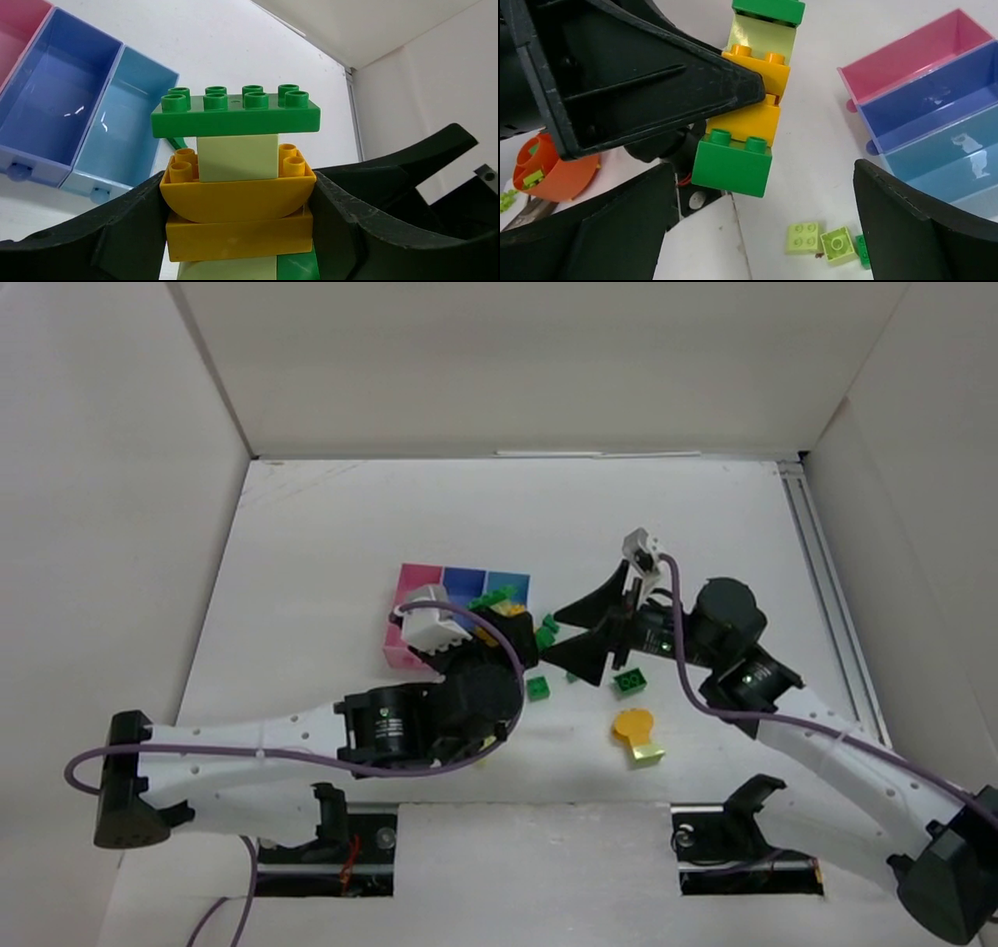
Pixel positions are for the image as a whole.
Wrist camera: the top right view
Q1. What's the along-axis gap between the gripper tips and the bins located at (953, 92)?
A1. 20.8 centimeters

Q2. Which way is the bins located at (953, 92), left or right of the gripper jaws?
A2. Right

